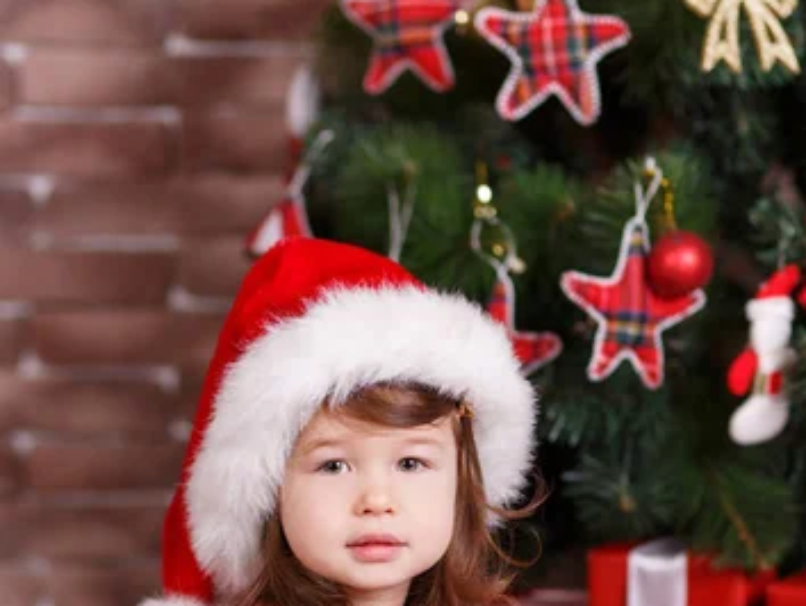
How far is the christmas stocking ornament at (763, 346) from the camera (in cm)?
210.0
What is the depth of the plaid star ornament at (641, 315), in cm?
211.5
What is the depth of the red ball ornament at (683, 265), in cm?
209.2
